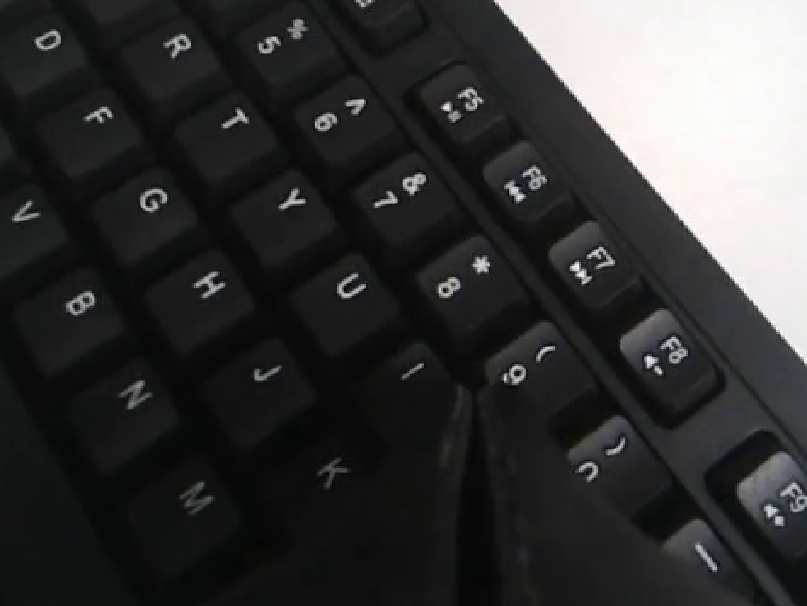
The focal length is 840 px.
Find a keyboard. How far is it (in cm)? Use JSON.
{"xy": [237, 189], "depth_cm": 14.7}
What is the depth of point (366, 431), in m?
0.133
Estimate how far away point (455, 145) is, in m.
0.149
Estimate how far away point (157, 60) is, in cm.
15.3
